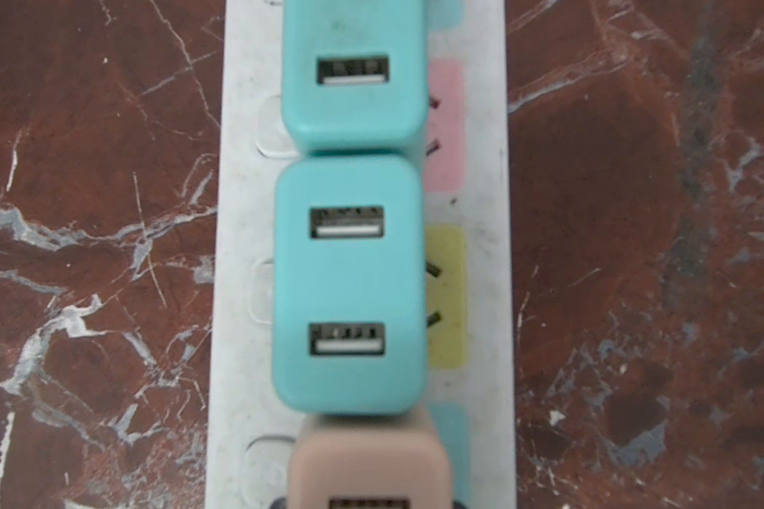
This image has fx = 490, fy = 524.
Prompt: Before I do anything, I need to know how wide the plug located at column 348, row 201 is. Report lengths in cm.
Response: roughly 2.4 centimetres

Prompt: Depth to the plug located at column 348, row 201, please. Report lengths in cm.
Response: roughly 8.1 centimetres

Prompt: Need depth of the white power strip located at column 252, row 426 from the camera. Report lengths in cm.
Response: roughly 12.4 centimetres

